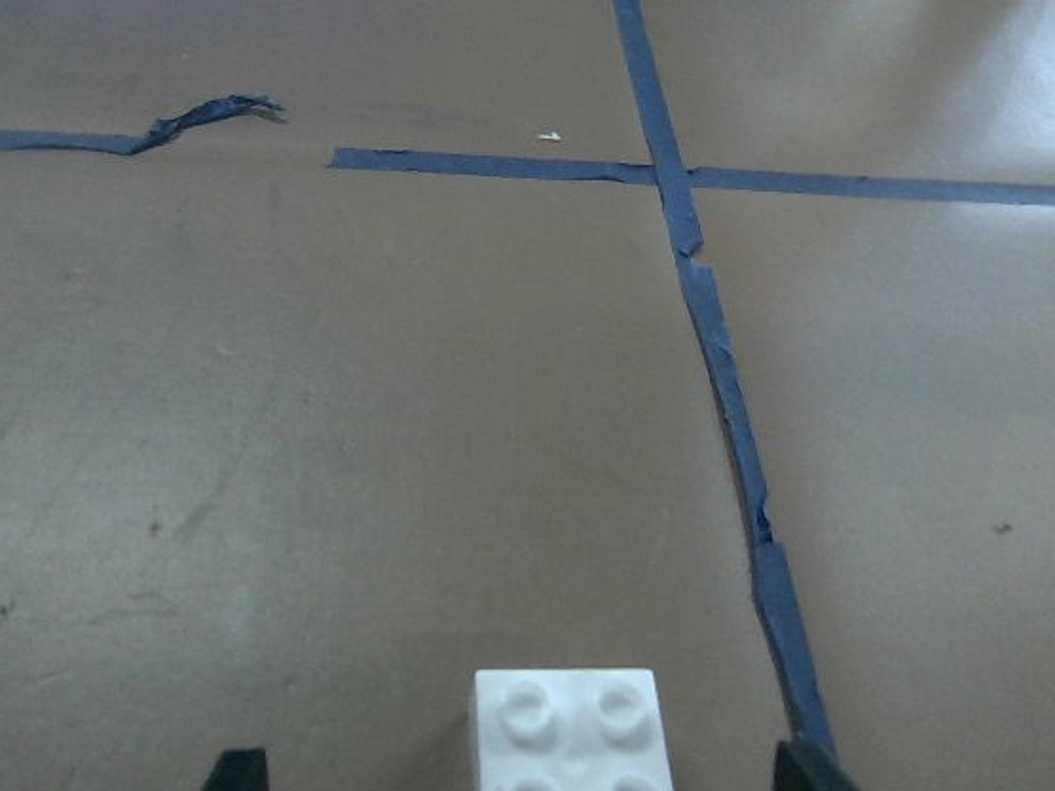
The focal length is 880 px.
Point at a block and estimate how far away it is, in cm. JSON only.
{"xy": [572, 776], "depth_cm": 14.3}
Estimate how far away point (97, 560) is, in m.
0.184
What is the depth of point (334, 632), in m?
0.179
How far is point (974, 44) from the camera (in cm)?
33.9
